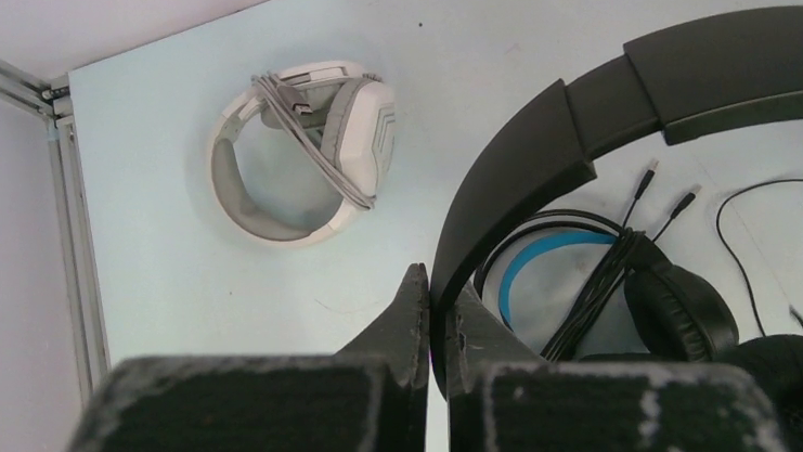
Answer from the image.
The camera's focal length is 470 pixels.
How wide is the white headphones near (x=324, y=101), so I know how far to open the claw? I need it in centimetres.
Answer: 18.9 centimetres
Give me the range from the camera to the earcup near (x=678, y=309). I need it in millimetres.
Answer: 366 millimetres
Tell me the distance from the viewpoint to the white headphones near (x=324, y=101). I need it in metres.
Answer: 0.436 metres
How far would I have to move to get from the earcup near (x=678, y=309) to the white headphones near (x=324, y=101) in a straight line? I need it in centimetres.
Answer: 35.6 centimetres
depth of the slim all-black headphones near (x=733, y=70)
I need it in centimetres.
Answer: 7.0 centimetres
